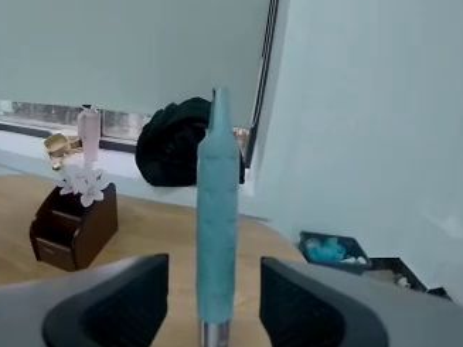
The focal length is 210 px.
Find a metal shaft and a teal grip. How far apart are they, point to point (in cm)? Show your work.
Metal shaft: at (215, 336), depth ≈ 10.7 cm
Teal grip: at (218, 152), depth ≈ 10.1 cm
Difference in the image plane ≈ 11.1 cm
Depth difference = 10.7 − 10.1 = 0.6 cm
Total distance = √(difference in the image plane² + depth difference²) = √(11.1² + 0.6²) = 11.1 cm
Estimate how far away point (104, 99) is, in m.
1.000
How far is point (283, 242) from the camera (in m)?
0.485
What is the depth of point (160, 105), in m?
1.005
